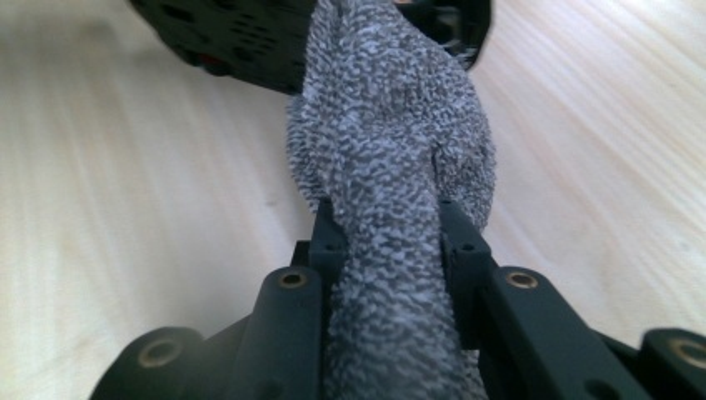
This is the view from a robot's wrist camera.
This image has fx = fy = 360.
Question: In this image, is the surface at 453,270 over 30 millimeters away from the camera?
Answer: Yes.

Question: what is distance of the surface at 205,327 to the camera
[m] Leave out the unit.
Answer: 0.128

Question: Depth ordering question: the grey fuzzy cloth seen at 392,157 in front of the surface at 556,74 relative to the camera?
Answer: Yes.

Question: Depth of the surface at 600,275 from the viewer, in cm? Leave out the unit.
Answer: 13.4

